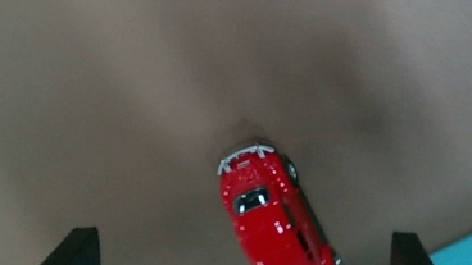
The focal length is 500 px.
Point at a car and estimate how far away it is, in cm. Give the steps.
Location: (281, 234)
Edge pixels: (243, 246), (312, 212)
Apparent span = √((312 - 243)² + (246 - 212)²) = 77 px
Actual span ≈ 4.5 cm
Depth = focal length × actual span / apparent span = 500 × 4.5 / 77 = 29.2 cm
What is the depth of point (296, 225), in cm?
28.5
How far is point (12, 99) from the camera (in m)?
0.329
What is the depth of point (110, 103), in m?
0.320
